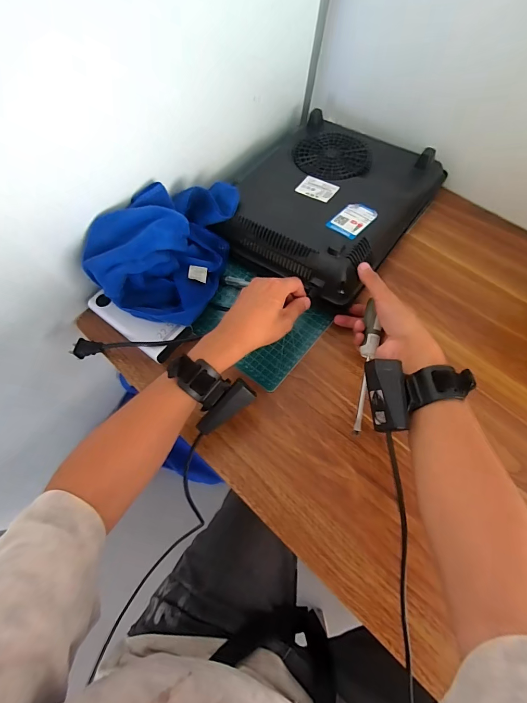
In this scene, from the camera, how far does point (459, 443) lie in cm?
29.7

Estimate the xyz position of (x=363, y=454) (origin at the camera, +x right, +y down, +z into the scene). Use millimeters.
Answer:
(121, 124, 410)

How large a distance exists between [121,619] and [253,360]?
47.9 centimetres

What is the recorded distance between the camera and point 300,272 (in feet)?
1.555

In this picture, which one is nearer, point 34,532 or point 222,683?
point 34,532

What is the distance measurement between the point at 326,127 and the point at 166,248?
15.83 inches

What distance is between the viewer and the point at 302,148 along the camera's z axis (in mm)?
559

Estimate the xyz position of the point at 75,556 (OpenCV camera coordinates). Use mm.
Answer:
(-142, 155, 258)

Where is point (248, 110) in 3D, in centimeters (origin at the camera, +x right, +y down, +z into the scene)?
(-2.4, -38.7, 54.7)

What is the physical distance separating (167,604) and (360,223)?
0.594 m

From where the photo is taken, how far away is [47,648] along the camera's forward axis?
0.702 ft

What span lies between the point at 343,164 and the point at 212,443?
0.463 meters

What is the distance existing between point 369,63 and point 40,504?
829 millimetres

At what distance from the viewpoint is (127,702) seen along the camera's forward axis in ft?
0.754

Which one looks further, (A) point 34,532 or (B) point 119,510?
(B) point 119,510

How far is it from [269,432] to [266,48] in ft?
1.839

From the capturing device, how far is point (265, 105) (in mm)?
562

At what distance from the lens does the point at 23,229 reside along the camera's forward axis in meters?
0.473

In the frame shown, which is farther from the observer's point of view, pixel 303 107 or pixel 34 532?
pixel 303 107

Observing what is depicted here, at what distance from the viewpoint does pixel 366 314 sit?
1.444 feet

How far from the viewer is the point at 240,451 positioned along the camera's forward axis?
1.371ft

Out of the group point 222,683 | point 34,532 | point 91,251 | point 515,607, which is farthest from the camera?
point 91,251

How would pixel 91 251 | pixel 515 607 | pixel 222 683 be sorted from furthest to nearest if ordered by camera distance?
pixel 91 251, pixel 222 683, pixel 515 607
